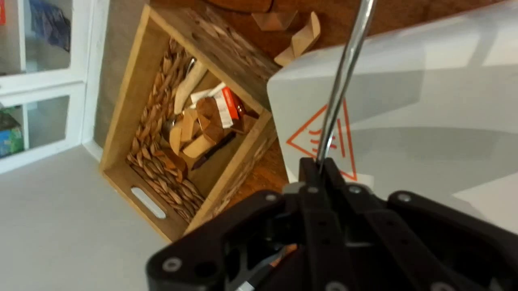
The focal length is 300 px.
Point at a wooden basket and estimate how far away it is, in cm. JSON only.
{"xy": [200, 32], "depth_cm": 34.2}
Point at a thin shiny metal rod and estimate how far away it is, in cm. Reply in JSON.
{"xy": [342, 78], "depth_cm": 15.2}
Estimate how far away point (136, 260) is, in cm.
147.8
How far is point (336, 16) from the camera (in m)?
0.352
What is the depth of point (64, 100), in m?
1.509
